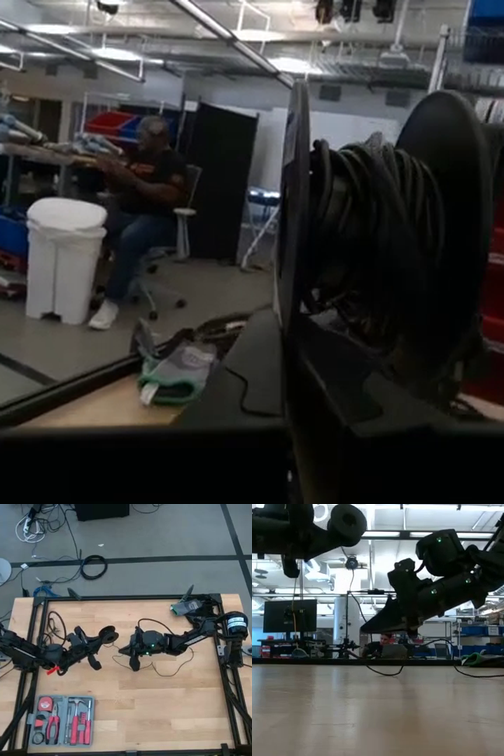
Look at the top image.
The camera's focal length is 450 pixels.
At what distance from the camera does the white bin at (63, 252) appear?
Approximately 268 centimeters.

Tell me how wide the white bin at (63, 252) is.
Approximately 40 centimeters.

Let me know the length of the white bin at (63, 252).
Approximately 73 centimeters.

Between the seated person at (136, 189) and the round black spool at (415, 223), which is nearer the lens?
The round black spool.

